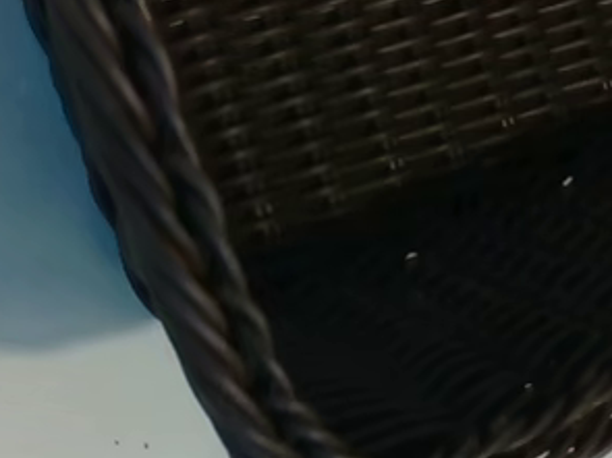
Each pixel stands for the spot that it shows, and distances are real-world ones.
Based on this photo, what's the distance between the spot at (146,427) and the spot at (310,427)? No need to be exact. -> 7 cm.
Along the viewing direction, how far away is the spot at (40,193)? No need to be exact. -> 20 cm.
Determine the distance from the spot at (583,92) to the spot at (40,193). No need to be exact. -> 12 cm.
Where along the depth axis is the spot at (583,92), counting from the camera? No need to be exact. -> 24 cm.
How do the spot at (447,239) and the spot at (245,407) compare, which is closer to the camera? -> The spot at (245,407).
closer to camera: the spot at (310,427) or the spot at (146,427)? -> The spot at (310,427).
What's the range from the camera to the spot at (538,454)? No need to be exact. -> 16 cm.
